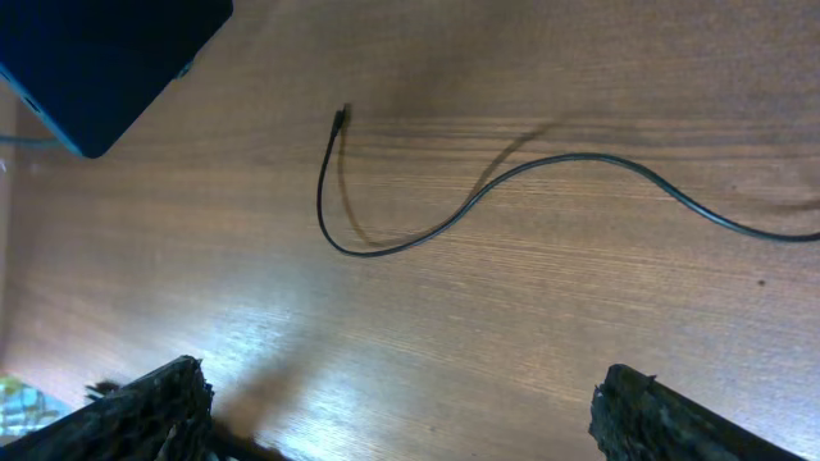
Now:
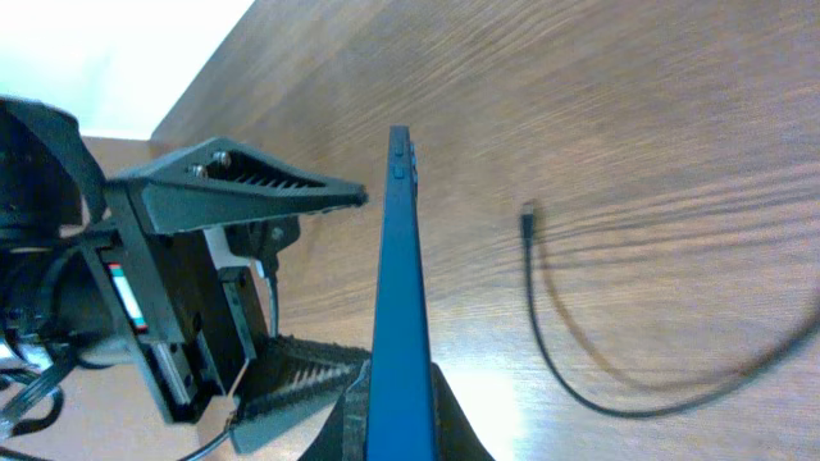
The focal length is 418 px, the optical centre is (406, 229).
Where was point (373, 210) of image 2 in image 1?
[237, 83]
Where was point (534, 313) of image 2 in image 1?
[323, 184]
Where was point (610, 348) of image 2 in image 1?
[361, 215]
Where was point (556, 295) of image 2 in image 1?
[341, 174]
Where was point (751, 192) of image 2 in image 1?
[459, 128]
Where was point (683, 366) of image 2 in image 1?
[396, 231]
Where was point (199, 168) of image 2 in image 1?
out of view
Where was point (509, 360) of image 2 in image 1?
[299, 216]
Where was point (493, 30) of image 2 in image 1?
out of view
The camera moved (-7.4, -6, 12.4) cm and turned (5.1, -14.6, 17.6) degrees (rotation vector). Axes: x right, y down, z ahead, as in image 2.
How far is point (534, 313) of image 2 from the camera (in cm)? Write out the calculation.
In image 1: (323, 184)
Lens distortion: small
With the camera's turn undone = (323, 184) rotated by (-5.1, 14.6, -17.6) degrees = (425, 232)
Shift in x = 425 - 534 = -109 px
Pixels from centre = 425 - 406 = 19 px
Depth = (focal length × move right - pixels from centre × move ahead) / shift = (418 × (-7.4) - 19 × 12.4) / (-109) = (-3093.2 - 235.6) / (-109) = -3328.8 / (-109) = 30.5 cm
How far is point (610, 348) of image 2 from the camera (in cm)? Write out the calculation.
In image 1: (361, 215)
Lens distortion: small
With the camera's turn undone = (361, 215) rotated by (-5.1, 14.6, -17.6) degrees = (470, 250)
Shift in x = 470 - 610 = -140 px
Pixels from centre = 470 - 406 = 64 px
Depth = (focal length × move right - pixels from centre × move ahead) / shift = (418 × (-7.4) - 64 × 12.4) / (-140) = (-3093.2 - 793.6) / (-140) = -3886.8 / (-140) = 27.8 cm
